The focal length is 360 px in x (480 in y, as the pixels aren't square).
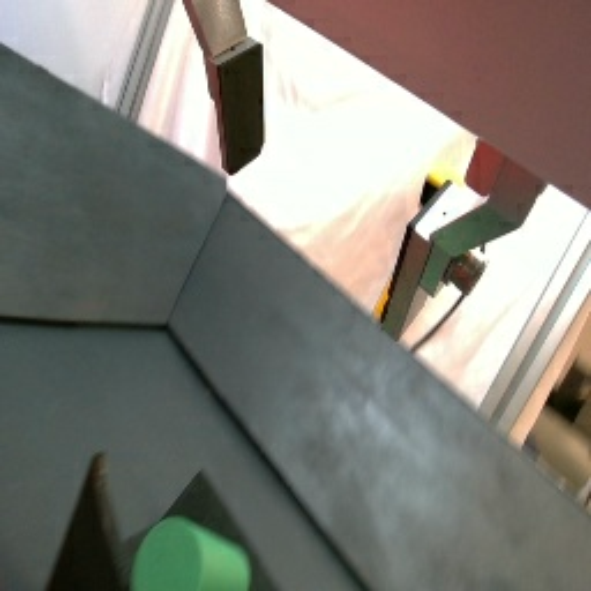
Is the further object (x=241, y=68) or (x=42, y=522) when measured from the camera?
(x=42, y=522)

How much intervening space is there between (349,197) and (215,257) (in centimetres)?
24.2

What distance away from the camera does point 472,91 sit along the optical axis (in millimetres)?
63

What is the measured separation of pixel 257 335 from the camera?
1.547 ft

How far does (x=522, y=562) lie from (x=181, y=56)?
37.51 inches

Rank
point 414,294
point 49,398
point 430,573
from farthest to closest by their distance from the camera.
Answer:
point 430,573, point 49,398, point 414,294

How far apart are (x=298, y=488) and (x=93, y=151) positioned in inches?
14.51

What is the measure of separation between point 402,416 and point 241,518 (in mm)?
202

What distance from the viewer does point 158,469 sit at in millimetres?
309

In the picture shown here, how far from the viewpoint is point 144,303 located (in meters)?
0.46

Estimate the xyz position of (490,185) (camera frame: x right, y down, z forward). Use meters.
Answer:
(0.050, -0.021, 0.088)

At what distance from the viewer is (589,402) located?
7.960 ft

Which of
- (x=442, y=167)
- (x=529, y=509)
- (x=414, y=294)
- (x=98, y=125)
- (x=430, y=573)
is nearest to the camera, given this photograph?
(x=414, y=294)

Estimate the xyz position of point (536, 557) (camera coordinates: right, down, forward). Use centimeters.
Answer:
(23.7, 18.6, 34.3)

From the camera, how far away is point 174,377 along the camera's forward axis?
42.4cm

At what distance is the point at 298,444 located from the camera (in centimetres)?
39.9

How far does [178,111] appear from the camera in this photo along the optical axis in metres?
0.86

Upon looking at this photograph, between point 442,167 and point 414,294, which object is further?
point 442,167

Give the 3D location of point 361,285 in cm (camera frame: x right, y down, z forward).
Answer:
(11.9, -1.6, 59.3)

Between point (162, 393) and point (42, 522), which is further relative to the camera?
point (162, 393)

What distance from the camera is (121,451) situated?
0.30m

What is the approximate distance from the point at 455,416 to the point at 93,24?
97.0cm

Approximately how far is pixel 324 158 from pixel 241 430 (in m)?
0.40
